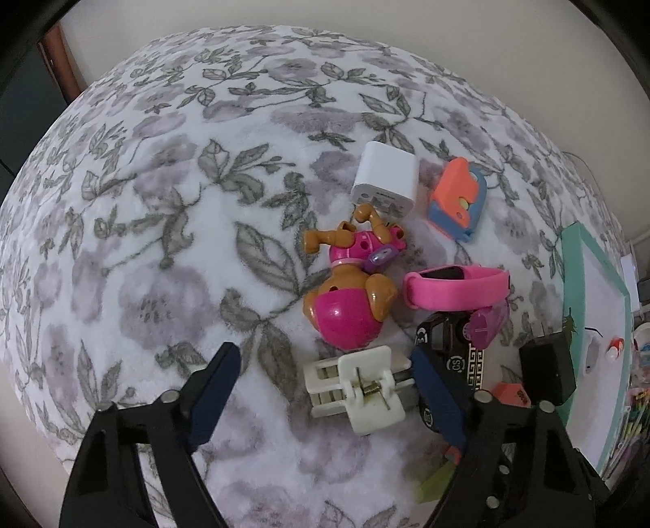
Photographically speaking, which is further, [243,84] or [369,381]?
[243,84]

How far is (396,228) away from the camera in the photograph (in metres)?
0.15

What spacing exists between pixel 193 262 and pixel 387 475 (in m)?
0.18

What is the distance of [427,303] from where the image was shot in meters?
0.12

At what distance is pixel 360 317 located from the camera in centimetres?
11.1

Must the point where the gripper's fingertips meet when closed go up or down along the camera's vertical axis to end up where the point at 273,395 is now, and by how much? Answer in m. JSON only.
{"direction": "down", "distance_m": 0.031}

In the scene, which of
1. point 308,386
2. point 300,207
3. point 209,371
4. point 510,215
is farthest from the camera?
point 510,215

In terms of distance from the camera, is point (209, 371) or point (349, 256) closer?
point (209, 371)

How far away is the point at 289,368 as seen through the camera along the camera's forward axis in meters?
0.13

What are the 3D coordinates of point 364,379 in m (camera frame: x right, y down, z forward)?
(0.017, 0.041, 0.096)

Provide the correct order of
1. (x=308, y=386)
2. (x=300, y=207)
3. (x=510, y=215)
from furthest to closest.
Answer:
1. (x=510, y=215)
2. (x=300, y=207)
3. (x=308, y=386)

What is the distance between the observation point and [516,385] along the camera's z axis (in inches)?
4.79

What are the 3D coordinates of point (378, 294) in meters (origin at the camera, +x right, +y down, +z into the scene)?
(0.025, 0.007, 0.113)

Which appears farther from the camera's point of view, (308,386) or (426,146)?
(426,146)

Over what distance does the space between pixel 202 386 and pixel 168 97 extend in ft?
1.03

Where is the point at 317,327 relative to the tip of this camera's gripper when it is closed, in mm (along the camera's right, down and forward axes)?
(-3, -11, -9)

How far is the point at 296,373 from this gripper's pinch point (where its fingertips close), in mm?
24

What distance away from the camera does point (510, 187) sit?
0.20 meters

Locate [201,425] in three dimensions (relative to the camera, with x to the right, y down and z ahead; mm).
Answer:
(-41, 49, 66)

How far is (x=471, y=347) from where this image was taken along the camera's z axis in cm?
12.6

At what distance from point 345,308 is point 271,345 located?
53 millimetres

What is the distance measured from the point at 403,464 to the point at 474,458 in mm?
104

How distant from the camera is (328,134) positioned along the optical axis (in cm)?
18.4

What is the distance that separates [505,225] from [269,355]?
8.71 inches

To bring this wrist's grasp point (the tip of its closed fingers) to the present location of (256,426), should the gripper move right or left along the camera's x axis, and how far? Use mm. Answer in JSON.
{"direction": "left", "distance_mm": 38}

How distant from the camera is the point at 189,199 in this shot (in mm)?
156

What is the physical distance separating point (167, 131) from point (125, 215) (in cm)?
9.6
